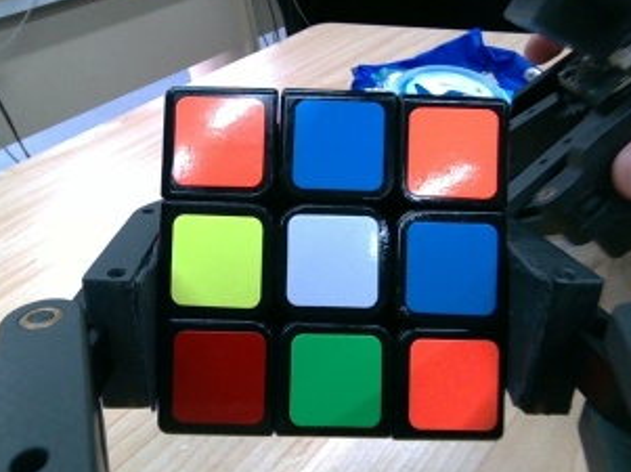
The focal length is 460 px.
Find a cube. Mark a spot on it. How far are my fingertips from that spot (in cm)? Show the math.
Where the fingertips would meet: pixel (308, 254), depth ≈ 11.4 cm
Cube: pixel (334, 263), depth ≈ 8.0 cm
Forward = object depth - fingertip depth = 8.0 - 11.4 = -3.4 cm
Right of the fingertips ≈ 0.2 cm
Down from the fingertips ≈ -0.1 cm
Distance = sqrt(forward^2 + right^2 + down^2) = sqrt((-3.4)^2 + 0.2^2 + (-0.1)^2) = 3.4 cm
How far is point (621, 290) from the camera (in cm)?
19.8
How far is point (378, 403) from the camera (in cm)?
7.8
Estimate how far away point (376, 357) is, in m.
0.08
